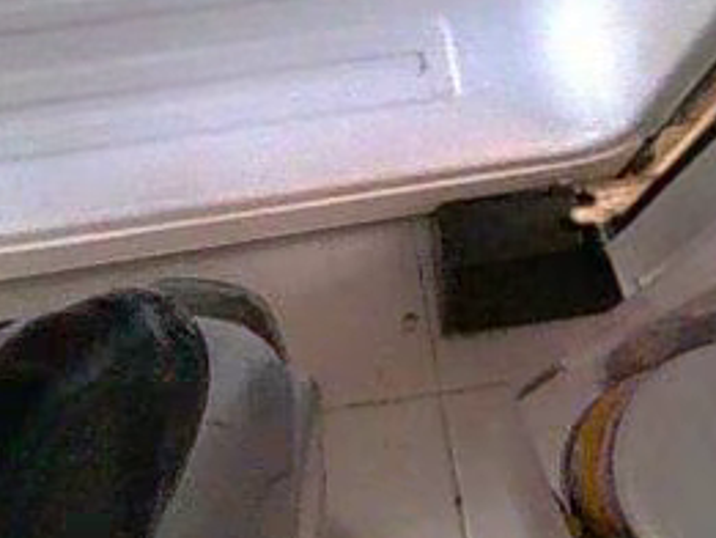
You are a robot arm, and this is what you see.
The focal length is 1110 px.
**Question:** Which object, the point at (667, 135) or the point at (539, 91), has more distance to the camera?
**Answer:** Checking the point at (667, 135) against the point at (539, 91), the farther from the camera turns out to be the point at (539, 91).

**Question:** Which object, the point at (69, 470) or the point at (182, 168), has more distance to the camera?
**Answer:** Checking the point at (69, 470) against the point at (182, 168), the farther from the camera turns out to be the point at (182, 168).

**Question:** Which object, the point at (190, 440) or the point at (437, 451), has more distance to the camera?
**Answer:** Checking the point at (190, 440) against the point at (437, 451), the farther from the camera turns out to be the point at (437, 451).

